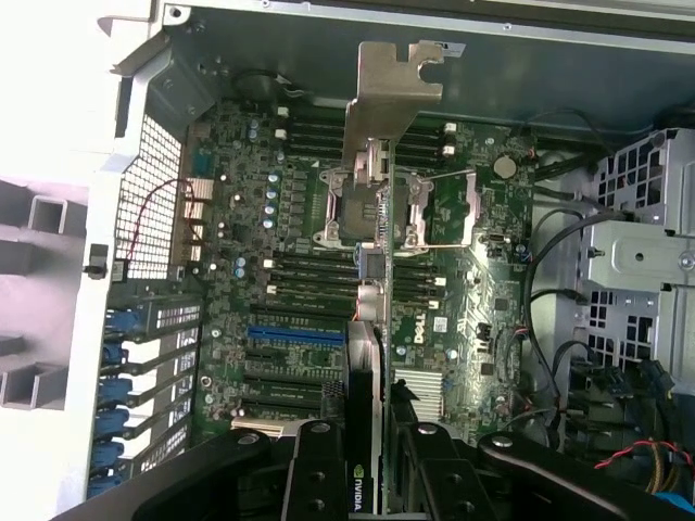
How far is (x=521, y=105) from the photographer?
340 millimetres

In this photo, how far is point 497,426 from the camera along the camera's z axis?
367 millimetres

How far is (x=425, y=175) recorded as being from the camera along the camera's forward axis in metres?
0.375

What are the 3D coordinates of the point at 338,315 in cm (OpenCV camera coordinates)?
(-0.7, 4.3, 37.0)

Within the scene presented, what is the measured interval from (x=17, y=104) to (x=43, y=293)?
183 mm

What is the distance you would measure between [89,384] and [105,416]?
0.037 meters

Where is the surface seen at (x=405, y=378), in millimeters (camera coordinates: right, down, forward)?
(51, 97, 367)

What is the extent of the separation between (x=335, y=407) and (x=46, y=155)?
418mm

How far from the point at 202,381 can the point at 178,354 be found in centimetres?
5.6

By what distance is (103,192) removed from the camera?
0.230 metres

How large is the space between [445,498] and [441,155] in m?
0.335

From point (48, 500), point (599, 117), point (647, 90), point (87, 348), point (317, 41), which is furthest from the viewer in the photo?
point (48, 500)

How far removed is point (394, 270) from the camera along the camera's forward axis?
0.371m

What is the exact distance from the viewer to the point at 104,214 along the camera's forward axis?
22.9cm

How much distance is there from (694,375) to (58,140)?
1.844 feet

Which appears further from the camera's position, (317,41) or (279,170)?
(279,170)

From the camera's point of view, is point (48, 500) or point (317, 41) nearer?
point (317, 41)

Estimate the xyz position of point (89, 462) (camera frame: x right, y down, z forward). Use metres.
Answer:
(-0.137, 0.105, 0.225)

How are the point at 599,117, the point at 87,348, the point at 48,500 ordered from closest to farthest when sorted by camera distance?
the point at 87,348 → the point at 599,117 → the point at 48,500

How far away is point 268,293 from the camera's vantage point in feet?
1.220

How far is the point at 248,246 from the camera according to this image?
37.6cm

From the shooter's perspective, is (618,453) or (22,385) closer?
(618,453)

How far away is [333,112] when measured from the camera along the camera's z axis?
1.246 ft
